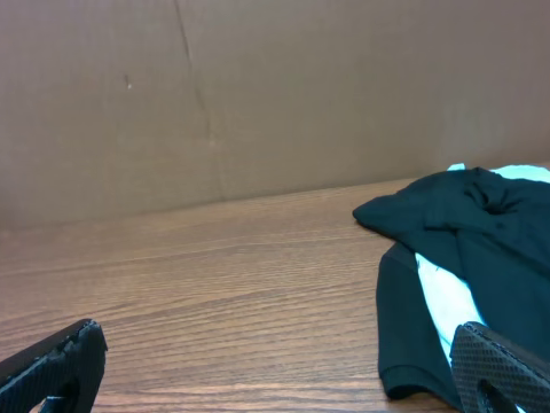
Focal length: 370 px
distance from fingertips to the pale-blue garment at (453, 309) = 0.29 m.
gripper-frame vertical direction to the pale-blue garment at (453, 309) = Down.
